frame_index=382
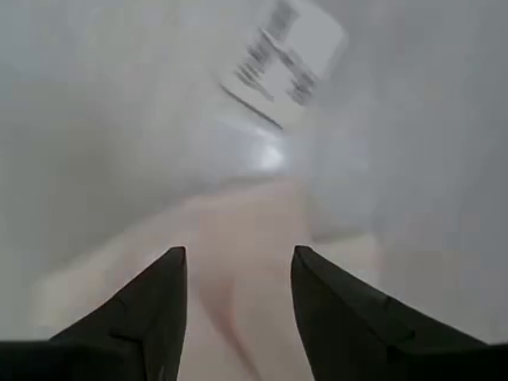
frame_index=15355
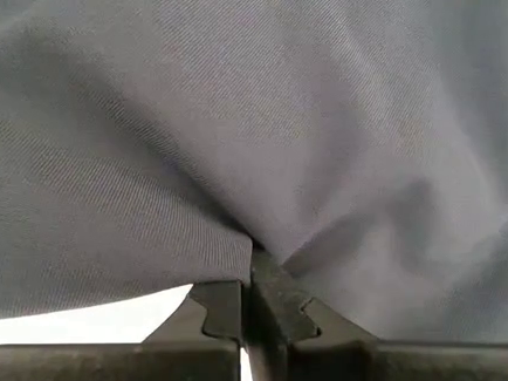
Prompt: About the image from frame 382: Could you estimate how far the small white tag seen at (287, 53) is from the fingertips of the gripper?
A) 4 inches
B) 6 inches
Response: A

